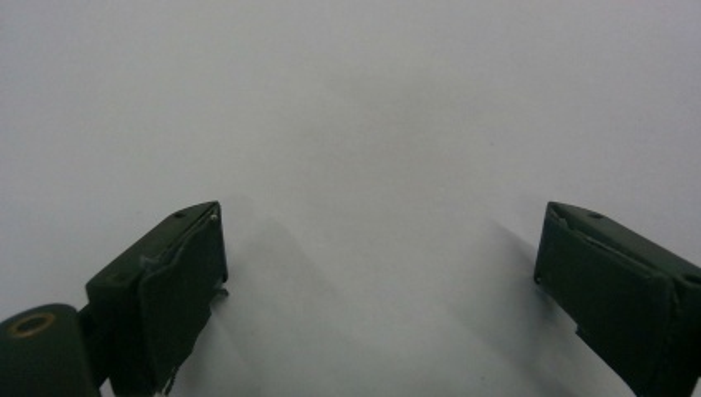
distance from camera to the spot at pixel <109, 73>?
0.142 metres

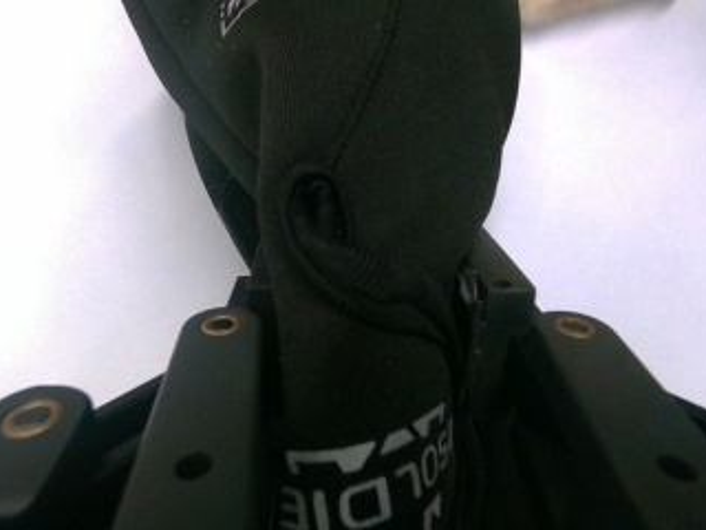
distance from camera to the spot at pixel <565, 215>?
0.169 metres

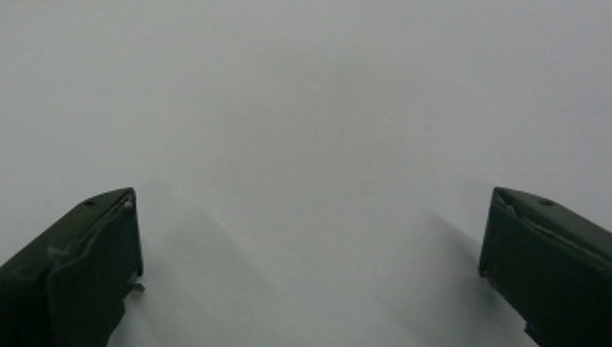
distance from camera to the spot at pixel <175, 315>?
0.099 metres

